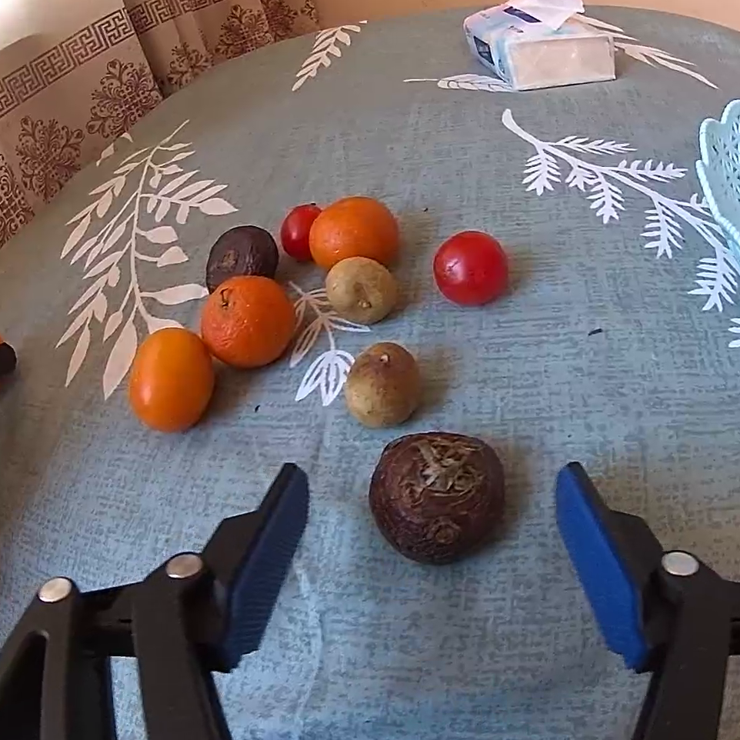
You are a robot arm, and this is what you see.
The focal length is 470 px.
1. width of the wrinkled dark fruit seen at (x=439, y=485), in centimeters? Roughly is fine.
4 cm
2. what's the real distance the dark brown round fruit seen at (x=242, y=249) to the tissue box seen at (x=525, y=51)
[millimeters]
253 mm
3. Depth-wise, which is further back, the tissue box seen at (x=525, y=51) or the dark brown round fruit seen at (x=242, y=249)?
the tissue box
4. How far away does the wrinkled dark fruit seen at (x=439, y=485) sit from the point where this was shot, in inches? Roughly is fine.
5 in
